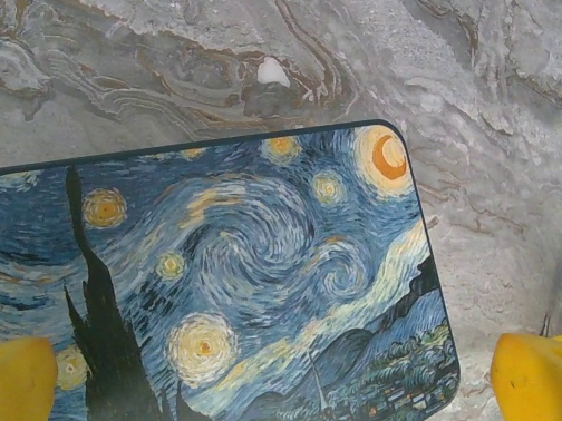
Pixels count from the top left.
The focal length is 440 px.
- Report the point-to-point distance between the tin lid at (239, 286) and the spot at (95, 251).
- 1.9 inches
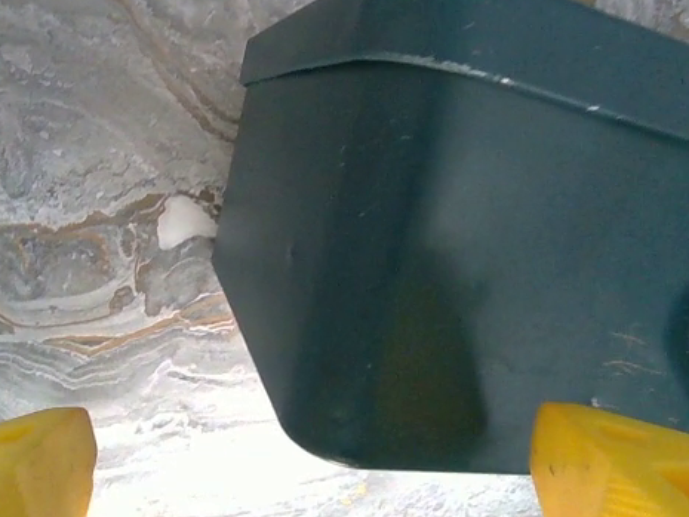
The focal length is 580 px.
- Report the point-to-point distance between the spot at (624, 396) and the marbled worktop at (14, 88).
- 7.4 inches
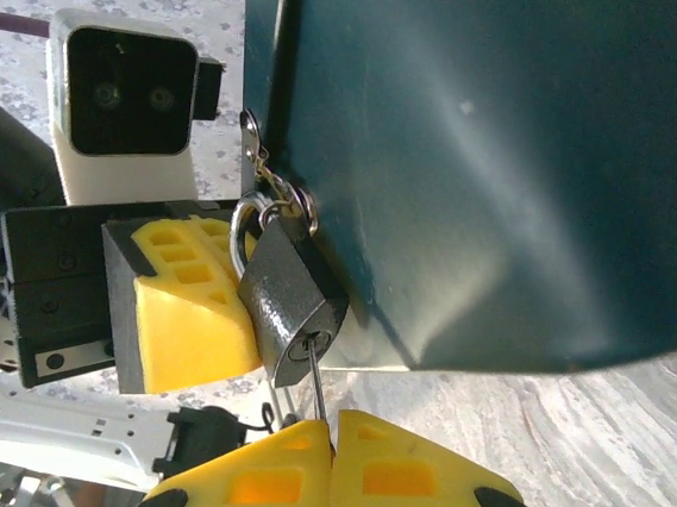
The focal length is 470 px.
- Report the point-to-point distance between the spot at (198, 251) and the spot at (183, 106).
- 2.3 inches
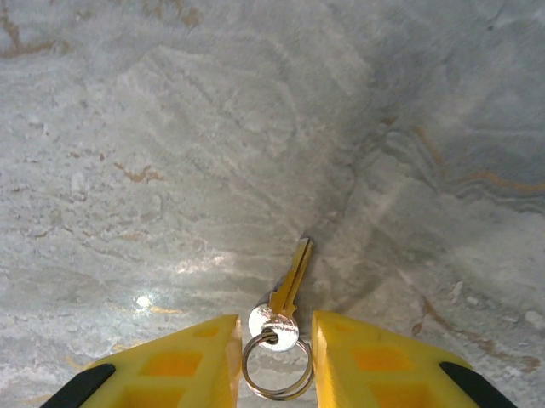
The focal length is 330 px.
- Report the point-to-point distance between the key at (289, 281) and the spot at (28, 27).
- 4.0 inches
